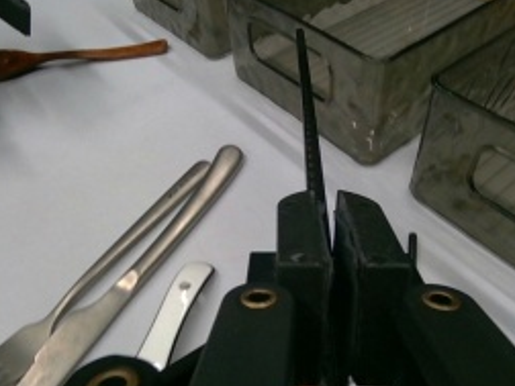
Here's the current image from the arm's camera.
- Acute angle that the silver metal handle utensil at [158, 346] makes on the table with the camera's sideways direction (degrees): 72 degrees
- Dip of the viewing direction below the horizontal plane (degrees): 47 degrees
